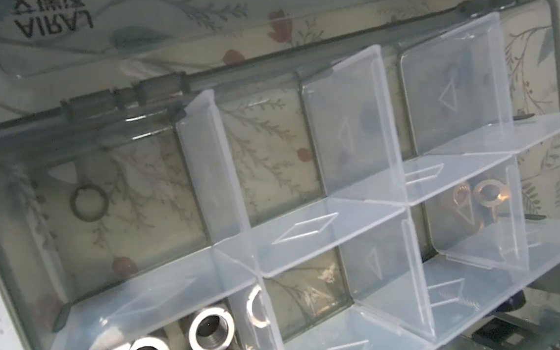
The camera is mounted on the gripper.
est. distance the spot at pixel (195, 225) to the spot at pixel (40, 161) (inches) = 2.9
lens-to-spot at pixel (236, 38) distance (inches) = 6.7
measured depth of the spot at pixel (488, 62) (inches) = 7.1
